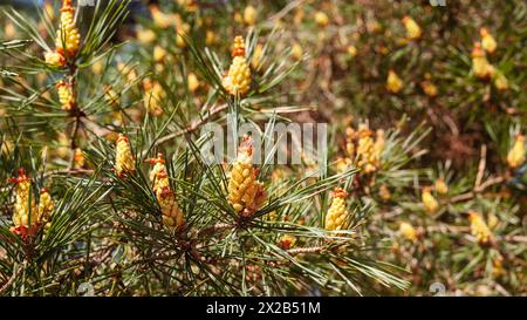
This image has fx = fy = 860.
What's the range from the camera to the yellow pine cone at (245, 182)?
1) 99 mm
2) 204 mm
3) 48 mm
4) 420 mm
4
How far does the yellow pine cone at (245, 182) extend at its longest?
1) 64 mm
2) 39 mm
2
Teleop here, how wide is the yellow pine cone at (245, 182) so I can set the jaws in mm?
15 mm
